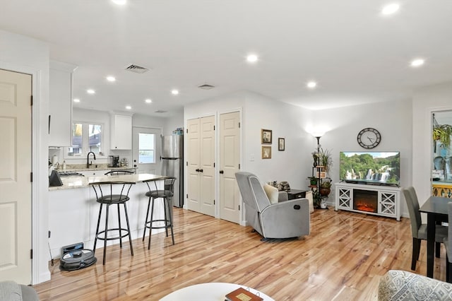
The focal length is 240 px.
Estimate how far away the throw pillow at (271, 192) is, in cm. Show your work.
Edges: (267, 183), (276, 203)
Physical span ≈ 34.0 cm
Span in the image = √((276 - 267)² + (203 - 183)²) = 22 px
Depth = focal length · physical span / span in the image = 240 · 34.0 / 22 = 370.9 cm
